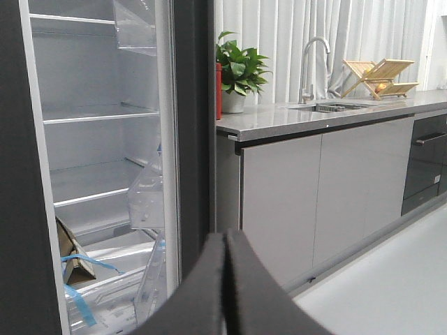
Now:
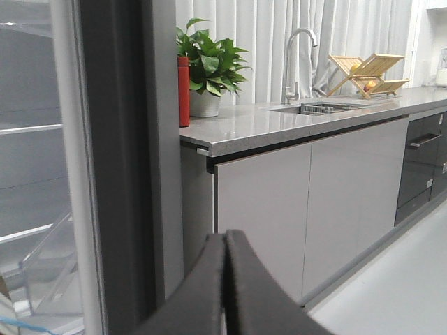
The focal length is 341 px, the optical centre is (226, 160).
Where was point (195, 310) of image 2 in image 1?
on the gripper
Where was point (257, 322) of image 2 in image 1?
on the gripper
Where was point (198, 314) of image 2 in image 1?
on the gripper
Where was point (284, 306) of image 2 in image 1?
on the gripper
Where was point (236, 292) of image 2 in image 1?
on the gripper
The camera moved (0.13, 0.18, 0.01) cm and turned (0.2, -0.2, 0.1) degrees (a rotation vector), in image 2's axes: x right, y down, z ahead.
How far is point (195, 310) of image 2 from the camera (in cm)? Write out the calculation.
Same point in image 1: it moves with the camera, so can't triangulate
Estimated depth: about 7.0 cm
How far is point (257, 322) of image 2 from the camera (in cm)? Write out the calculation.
Same point in image 1: it moves with the camera, so can't triangulate
Estimated depth: about 6.6 cm
